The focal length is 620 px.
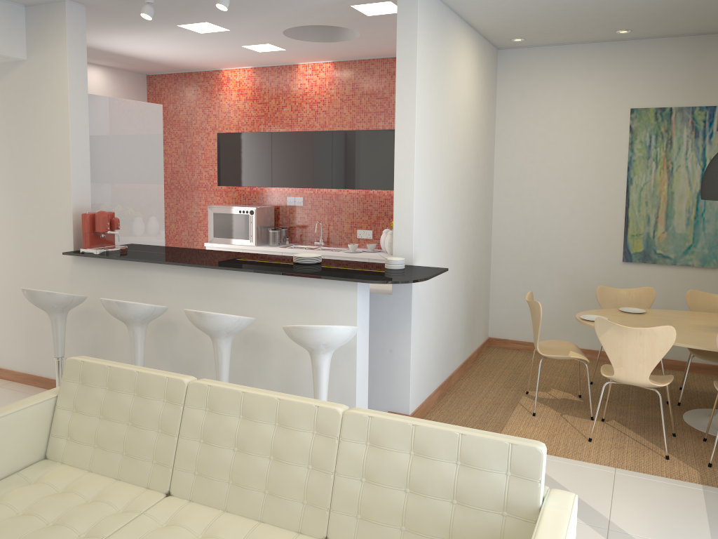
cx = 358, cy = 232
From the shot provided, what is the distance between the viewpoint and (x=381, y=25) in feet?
18.3

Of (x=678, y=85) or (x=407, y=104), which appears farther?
(x=678, y=85)

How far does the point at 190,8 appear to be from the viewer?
507 cm

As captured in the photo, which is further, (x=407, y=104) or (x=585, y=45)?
(x=585, y=45)

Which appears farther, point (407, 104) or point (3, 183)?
point (3, 183)

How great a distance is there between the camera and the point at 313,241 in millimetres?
7669

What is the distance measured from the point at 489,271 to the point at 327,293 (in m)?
3.09

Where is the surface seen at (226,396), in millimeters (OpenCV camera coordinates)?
(-580, 715, 2709)

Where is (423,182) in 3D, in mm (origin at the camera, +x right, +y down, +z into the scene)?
(474, -369, 4590)

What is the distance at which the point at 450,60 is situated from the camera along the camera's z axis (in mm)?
5045

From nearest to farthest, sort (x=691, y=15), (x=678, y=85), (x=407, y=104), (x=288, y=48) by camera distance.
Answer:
(x=407, y=104), (x=691, y=15), (x=678, y=85), (x=288, y=48)

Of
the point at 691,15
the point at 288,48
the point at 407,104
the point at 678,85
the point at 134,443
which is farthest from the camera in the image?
the point at 288,48

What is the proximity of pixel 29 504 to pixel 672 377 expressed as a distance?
3.96 m

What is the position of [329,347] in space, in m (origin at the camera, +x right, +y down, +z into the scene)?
(-0.17, 0.66, 3.59)

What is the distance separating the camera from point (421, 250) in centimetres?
464

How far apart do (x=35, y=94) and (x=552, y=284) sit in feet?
16.9

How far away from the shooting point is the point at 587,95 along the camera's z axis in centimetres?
620

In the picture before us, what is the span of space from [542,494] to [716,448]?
115 inches

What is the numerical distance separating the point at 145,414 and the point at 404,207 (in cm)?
232

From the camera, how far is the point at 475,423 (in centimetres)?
470

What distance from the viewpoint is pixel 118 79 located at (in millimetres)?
8138

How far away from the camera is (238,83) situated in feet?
26.1

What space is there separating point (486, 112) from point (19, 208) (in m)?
4.40
